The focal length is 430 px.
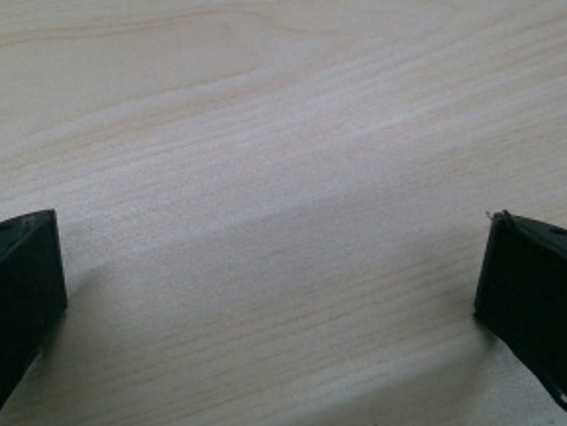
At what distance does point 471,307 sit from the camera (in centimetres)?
11.5

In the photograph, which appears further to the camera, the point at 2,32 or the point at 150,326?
the point at 2,32

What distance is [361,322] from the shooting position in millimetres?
109

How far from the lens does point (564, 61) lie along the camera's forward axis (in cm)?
14.6

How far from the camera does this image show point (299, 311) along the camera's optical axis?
0.109 m

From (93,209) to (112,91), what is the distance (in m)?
0.041

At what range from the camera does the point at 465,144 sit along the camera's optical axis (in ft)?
0.437

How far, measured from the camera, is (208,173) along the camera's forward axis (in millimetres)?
122

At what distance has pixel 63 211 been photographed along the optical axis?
0.114 metres

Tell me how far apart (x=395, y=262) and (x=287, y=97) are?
60 mm

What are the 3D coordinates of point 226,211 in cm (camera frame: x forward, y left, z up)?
(11.7, 1.6, 0.1)

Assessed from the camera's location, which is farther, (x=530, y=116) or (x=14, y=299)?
(x=530, y=116)

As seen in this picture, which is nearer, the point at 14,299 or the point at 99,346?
the point at 14,299

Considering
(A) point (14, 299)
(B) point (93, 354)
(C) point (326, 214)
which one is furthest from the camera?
(C) point (326, 214)

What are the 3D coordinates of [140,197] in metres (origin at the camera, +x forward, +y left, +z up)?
(0.117, 0.041, 0.004)

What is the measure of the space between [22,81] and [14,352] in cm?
9.8

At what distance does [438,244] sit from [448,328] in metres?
0.022

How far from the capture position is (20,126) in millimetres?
122

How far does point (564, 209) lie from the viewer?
0.414ft

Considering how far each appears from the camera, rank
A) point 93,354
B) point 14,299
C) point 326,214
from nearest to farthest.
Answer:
1. point 14,299
2. point 93,354
3. point 326,214

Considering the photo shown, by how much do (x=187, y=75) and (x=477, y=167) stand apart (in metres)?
0.092

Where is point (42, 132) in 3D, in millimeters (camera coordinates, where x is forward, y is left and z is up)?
(122, 74, 25)

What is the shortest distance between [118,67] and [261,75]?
0.047m
